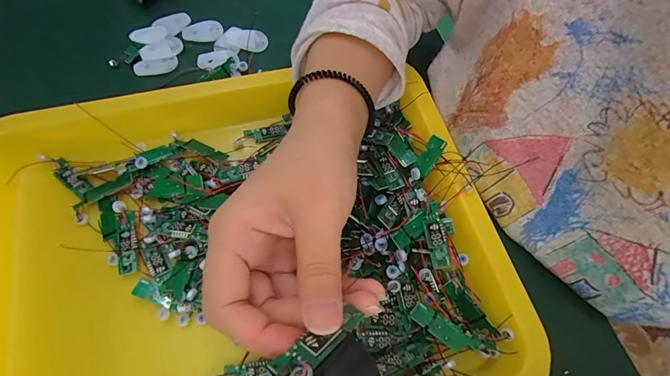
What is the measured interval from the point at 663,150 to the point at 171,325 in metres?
0.279

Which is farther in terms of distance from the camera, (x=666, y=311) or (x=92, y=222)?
(x=92, y=222)

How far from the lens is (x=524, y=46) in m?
0.220

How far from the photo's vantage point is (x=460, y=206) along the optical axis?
10.48 inches

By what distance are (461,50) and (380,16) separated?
0.292 ft

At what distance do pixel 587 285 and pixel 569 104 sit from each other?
0.117m

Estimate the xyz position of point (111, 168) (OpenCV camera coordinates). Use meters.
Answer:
(-0.162, -0.014, 0.282)

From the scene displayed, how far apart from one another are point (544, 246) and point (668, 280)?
67mm

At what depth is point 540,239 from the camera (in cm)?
26.5

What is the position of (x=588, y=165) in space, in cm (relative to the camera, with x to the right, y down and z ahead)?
(14.4, -1.3, 22.3)

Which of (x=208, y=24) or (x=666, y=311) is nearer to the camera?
(x=666, y=311)

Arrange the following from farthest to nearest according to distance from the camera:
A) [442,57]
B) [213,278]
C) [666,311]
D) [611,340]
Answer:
1. [442,57]
2. [611,340]
3. [666,311]
4. [213,278]

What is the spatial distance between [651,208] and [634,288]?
0.054 m

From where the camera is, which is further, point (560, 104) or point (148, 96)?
point (148, 96)

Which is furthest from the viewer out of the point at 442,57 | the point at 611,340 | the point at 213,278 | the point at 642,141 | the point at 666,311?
the point at 442,57

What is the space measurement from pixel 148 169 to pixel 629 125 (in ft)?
0.969

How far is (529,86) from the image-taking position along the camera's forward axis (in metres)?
0.230

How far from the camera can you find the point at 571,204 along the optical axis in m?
0.242

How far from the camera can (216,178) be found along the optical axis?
0.902 feet

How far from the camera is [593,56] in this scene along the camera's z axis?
0.658 feet

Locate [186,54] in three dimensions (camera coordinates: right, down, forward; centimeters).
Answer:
(-13.0, -11.7, 34.0)

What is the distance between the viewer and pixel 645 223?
208mm

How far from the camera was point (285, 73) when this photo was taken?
307mm
